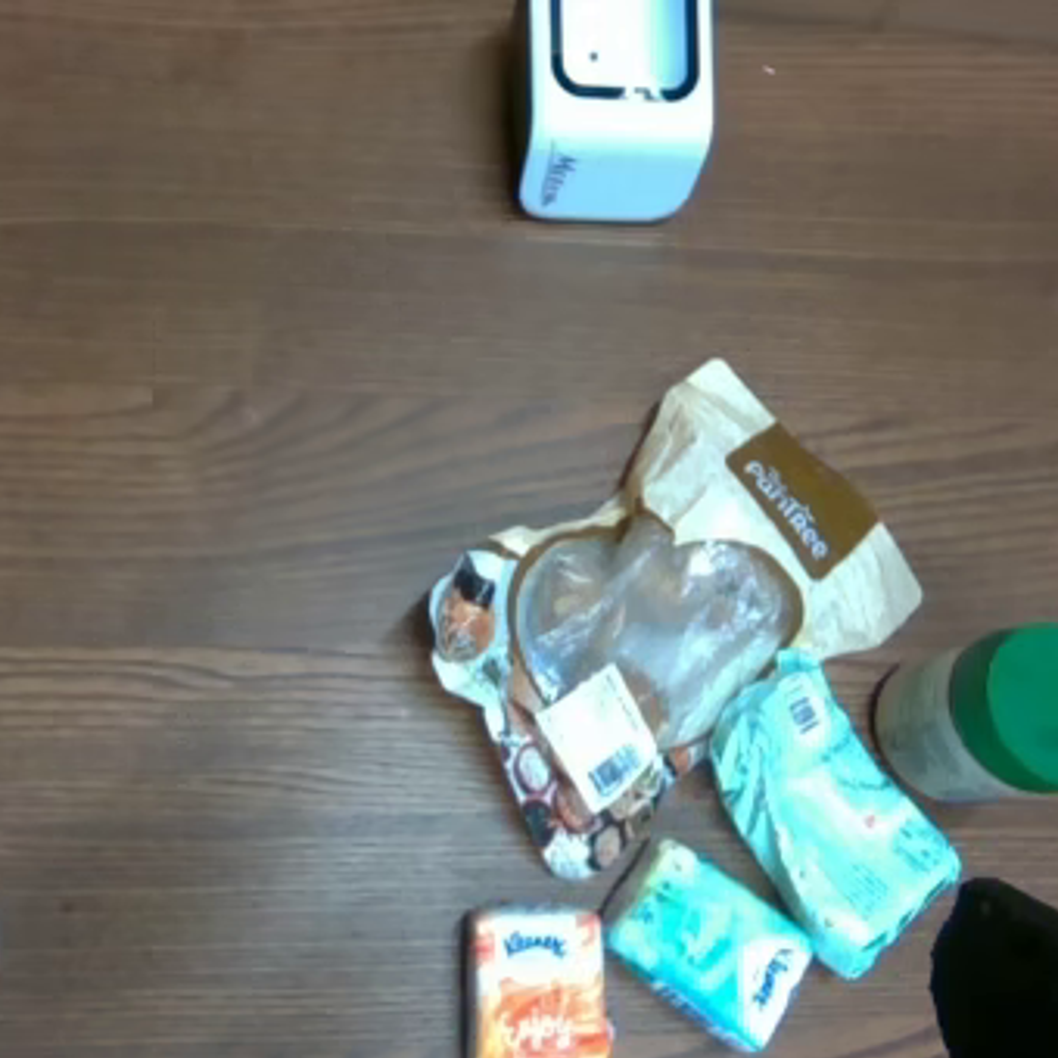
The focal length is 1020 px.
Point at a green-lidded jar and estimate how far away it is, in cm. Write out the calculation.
Location: (1006, 720)
Edges: (998, 634), (1014, 795)
Size in pixels = sqrt((1014 - 998)^2 + (795 - 634)^2) = 162 px
Real size ≈ 6.3 cm
Distance = focal length * real size / size in pixels = 1020 * 6.3 / 162 = 39.7 cm
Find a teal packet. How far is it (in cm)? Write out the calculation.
Location: (857, 857)
Edges: (735, 698), (904, 929)
Size in pixels = sqrt((904 - 735)^2 + (929 - 698)^2) = 286 px
Real size ≈ 11.4 cm
Distance = focal length * real size / size in pixels = 1020 * 11.4 / 286 = 40.7 cm
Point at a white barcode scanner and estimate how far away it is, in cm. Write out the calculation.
Location: (614, 60)
Edges: (518, 112), (711, 112)
Size in pixels = 711 - 518 = 193 px
Real size ≈ 9.2 cm
Distance = focal length * real size / size in pixels = 1020 * 9.2 / 193 = 48.6 cm
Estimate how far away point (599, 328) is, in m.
0.508
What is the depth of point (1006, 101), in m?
0.596
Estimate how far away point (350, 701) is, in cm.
43.6
